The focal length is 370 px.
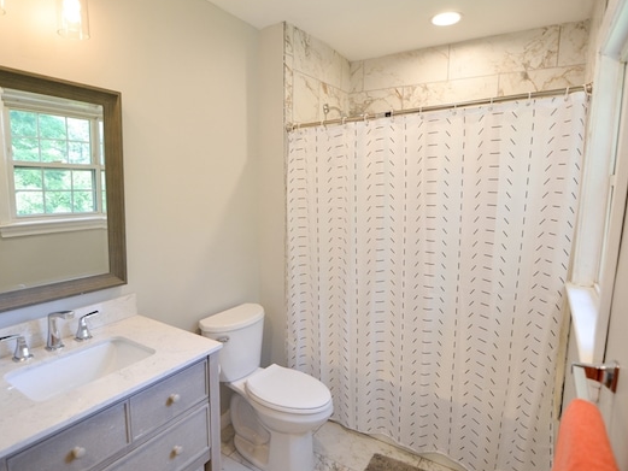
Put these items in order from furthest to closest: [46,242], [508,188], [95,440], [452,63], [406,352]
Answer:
[452,63]
[406,352]
[508,188]
[46,242]
[95,440]

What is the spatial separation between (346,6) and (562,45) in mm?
1351

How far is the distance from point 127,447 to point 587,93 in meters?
2.19

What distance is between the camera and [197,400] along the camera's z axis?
4.72 feet

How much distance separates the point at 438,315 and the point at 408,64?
6.06 feet

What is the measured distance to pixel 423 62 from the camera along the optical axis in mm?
2702

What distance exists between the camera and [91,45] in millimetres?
1509

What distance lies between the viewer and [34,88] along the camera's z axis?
4.43ft

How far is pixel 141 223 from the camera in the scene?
1751mm

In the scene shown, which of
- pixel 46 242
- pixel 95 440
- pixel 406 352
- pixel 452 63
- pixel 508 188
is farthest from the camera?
pixel 452 63

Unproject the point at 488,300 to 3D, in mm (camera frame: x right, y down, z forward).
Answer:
(851, 318, 1837)

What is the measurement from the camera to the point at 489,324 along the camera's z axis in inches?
72.8

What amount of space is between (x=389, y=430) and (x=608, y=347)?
1.65m

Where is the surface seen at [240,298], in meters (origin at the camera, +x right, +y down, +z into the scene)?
(-0.48, 0.40, 2.37)

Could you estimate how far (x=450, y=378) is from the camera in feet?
6.49

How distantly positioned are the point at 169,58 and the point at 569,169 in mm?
1904

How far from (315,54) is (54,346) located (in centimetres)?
222

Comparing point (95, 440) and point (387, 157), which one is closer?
point (95, 440)

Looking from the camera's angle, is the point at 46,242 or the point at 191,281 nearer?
the point at 46,242

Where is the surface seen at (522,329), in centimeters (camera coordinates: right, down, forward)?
(98, 44, 178)

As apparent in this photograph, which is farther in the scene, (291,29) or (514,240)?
(291,29)

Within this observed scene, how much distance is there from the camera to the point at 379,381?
7.22ft

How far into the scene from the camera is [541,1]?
204 centimetres
